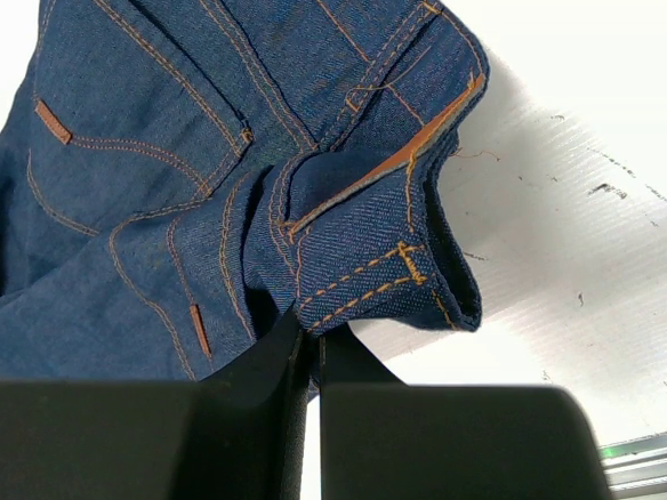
How far is point x=520, y=31 from where the picture was taken?
A: 37 centimeters
B: 10 centimeters
C: 19 centimeters
D: 70 centimeters
Answer: C
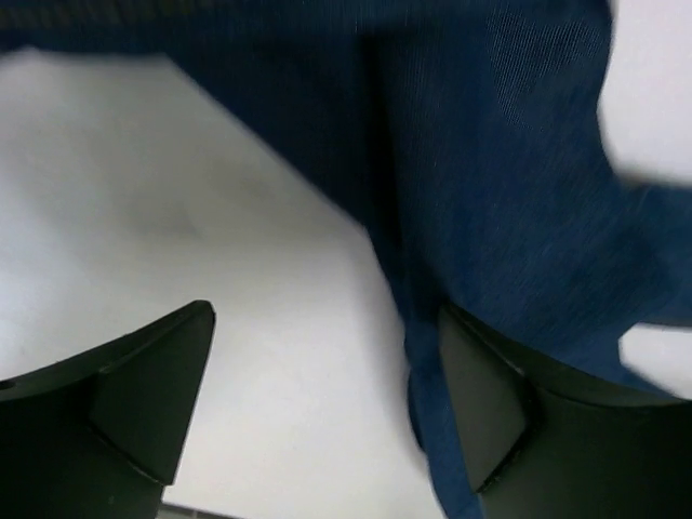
How far is point x=165, y=161 from where the picture was taken?
A: 15 centimeters
B: 30 centimeters
C: 7 centimeters
Answer: A
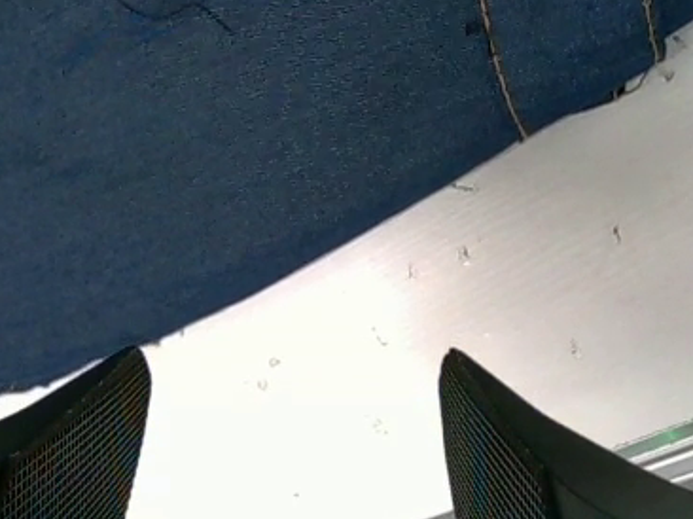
How far is point x=177, y=347 from where the picture was taken?
A: 210 centimeters
B: 61 centimeters
C: 113 centimeters
D: 32 centimeters
Answer: D
